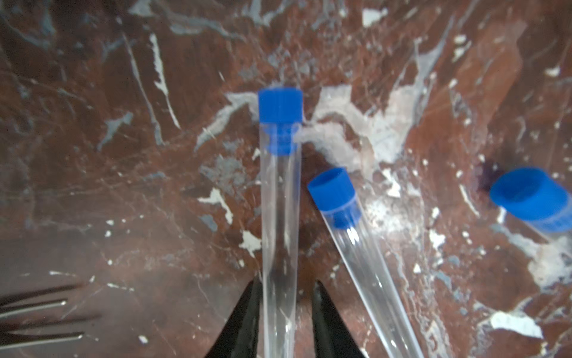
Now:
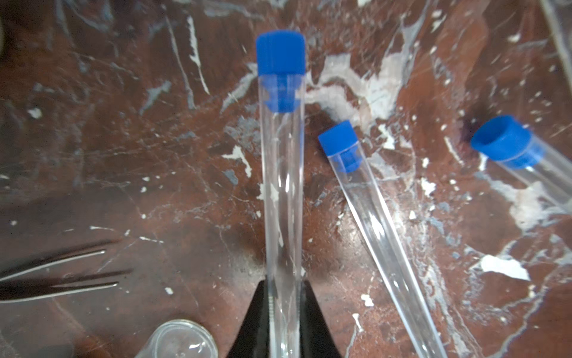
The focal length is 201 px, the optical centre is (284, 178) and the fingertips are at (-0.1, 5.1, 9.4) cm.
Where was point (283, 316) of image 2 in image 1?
out of view
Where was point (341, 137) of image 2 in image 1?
[336, 193]
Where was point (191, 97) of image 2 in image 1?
[158, 131]
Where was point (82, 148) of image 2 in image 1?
[32, 186]
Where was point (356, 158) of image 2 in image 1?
[353, 217]
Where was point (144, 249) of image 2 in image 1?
[113, 297]
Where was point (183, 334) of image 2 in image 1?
out of view
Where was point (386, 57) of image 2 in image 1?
[395, 90]
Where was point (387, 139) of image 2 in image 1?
[392, 186]
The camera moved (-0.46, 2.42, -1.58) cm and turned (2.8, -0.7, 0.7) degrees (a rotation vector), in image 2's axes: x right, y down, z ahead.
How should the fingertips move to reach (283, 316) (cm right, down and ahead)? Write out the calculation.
Same point in image 1: out of view, so can't triangulate
Depth by eye: about 9.2 cm
Right of the camera: about -0.1 cm
Down from the camera: about 6.0 cm
Offset = (right, down, depth) - fingertips = (-0.1, 6.0, 9.2) - (-0.1, 5.1, 9.4) = (0.0, 0.9, -0.2) cm
Between the fingers? yes
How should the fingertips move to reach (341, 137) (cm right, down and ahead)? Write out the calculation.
Same point in image 1: (336, 193)
Lens distortion: small
Corrected for the turn = (336, 193) rotated by (-2.8, 0.7, -0.7) degrees = (339, 202)
Disparity in y = 202 - 137 = 65 px
Pixels from centre = 202 - 178 = 24 px
Depth = (focal length * move down - pixels from centre * move ahead) / disparity = (201 * 2.42 - 24 * (-1.58)) / 65 = (486.42 - (-37.92)) / 65 = 524.34 / 65 = 8.1 cm
Right of the camera = (x - centre x) * depth / focal length = (341 - 284) * 8.1 / 201 = 2.3 cm
Down from the camera = (y - centre y) * depth / focal length = (137 - 178) * 8.1 / 201 = -1.7 cm
Offset = (right, down, depth) - fingertips = (2.3, -1.7, 8.1) - (-0.1, 5.1, 9.4) = (2.4, -6.8, -1.3) cm
Between the fingers? no
